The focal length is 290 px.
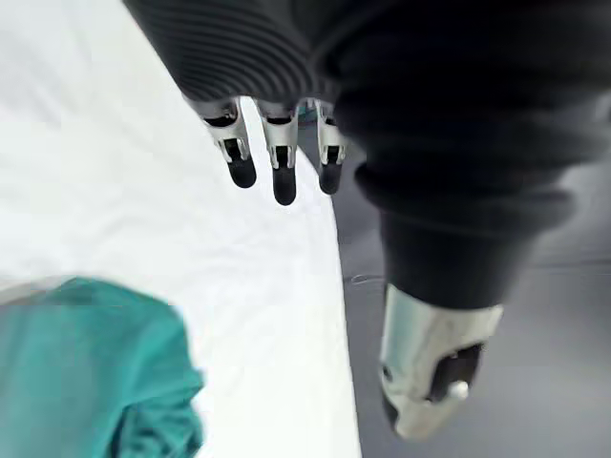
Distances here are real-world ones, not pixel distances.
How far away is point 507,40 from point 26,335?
0.798 feet

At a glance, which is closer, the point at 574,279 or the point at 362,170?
the point at 362,170

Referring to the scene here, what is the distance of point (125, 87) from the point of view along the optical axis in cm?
30.2

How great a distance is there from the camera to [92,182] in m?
0.244

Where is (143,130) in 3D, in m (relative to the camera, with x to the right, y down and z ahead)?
(-0.189, -0.118, 0.319)

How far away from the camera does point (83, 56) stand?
254 mm

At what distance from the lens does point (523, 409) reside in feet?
3.446

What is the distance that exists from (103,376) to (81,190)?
148 mm

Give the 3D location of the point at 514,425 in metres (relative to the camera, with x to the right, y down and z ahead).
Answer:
(0.734, 0.692, 1.050)

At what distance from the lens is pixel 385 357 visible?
8.5 cm

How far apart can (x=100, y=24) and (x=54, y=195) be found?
19.5cm

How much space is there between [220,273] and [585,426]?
1373mm

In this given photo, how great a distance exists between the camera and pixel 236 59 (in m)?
0.074

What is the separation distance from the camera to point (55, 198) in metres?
0.210

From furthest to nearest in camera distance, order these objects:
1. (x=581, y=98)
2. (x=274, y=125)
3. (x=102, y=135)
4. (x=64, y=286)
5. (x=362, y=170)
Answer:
1. (x=102, y=135)
2. (x=64, y=286)
3. (x=274, y=125)
4. (x=362, y=170)
5. (x=581, y=98)

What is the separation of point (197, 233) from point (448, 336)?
385 millimetres

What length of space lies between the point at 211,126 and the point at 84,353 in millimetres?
158

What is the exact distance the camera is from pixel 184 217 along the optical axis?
1.227 feet

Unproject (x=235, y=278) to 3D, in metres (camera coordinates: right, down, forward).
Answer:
(-0.137, 0.072, 0.499)

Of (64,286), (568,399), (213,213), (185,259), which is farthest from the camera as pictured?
(568,399)

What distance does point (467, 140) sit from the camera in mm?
49

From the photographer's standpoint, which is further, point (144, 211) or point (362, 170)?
point (144, 211)

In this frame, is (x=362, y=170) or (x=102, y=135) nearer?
(x=362, y=170)
